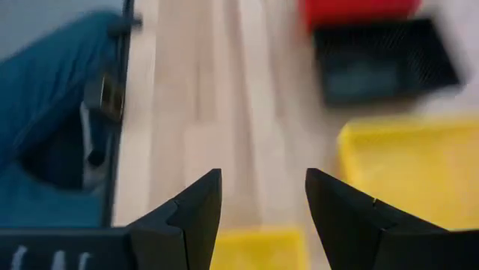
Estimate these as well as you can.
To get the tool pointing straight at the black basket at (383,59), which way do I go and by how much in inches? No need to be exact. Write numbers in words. right eight inches, up one inch
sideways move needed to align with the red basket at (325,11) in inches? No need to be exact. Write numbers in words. right four inches
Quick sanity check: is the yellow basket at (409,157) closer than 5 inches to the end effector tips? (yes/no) no
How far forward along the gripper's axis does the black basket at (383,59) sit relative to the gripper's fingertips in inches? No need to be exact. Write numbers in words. ten inches
